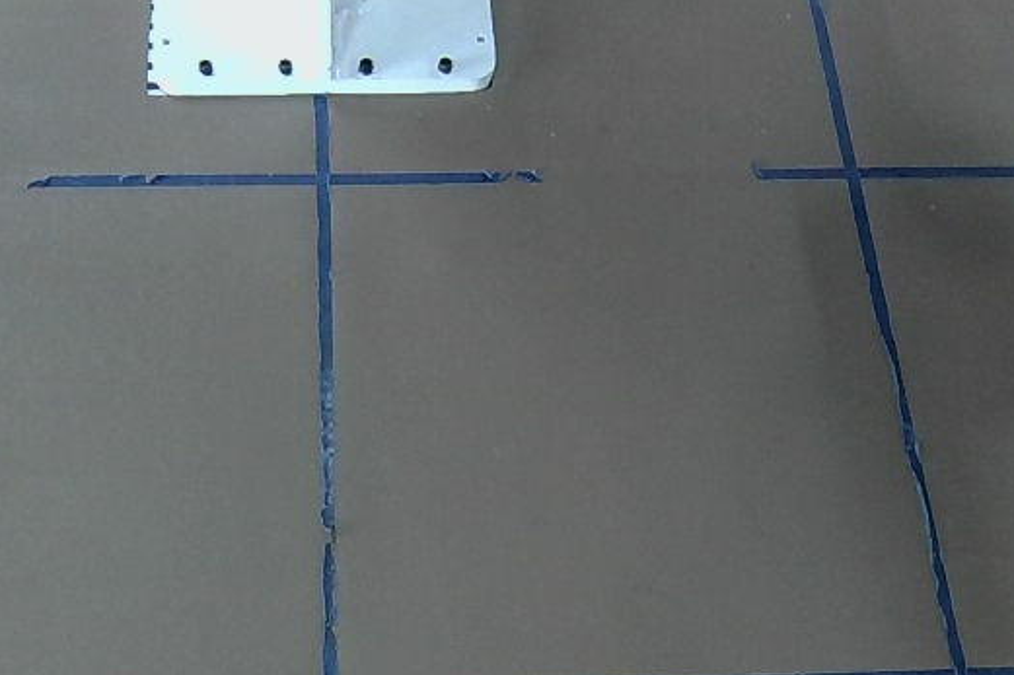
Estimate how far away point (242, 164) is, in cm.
100.5
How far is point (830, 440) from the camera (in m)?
0.924
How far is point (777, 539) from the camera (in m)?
0.894
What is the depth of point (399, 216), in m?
0.982
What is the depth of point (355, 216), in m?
0.981
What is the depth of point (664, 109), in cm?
104.1
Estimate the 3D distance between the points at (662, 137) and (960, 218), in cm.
23.1
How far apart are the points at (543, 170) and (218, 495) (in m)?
0.357
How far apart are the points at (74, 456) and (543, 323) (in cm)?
33.9
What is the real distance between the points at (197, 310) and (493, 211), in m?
0.230
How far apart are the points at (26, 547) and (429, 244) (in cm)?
35.6
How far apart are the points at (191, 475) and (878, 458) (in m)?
0.467
